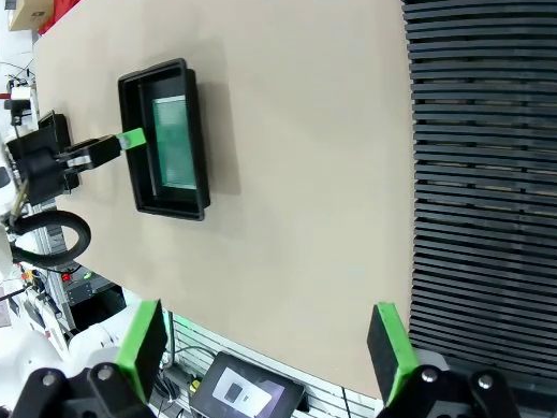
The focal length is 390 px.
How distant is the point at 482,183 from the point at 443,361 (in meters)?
0.157

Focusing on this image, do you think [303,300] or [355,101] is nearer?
[355,101]

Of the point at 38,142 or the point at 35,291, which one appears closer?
the point at 38,142

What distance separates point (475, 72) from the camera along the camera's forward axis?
0.792ft

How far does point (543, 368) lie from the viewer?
25.5 cm

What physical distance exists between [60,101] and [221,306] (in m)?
0.589

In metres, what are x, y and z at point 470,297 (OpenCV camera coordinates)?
(0.162, 0.074, 0.290)

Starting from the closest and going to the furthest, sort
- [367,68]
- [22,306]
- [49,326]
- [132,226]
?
[367,68] → [132,226] → [49,326] → [22,306]

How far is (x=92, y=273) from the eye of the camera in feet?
6.777

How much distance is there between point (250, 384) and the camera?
29.35 inches

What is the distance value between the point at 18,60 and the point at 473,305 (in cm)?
376.1

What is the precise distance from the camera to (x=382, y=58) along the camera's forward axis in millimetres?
305

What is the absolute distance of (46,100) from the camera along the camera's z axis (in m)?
0.796

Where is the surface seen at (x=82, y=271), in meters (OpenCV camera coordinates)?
(-1.146, 0.370, 2.028)

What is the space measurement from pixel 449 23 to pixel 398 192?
0.504 ft

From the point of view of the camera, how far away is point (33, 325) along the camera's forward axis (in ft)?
7.243

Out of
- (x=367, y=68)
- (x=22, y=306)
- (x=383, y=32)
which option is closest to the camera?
(x=383, y=32)

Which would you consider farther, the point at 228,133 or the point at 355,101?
the point at 228,133

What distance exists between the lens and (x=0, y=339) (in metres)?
2.479

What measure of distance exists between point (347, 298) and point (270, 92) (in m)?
0.232

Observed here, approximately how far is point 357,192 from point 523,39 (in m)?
0.204

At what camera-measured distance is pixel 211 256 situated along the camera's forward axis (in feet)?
1.736

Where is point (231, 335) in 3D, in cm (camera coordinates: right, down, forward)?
(-7.0, 19.2, 55.8)
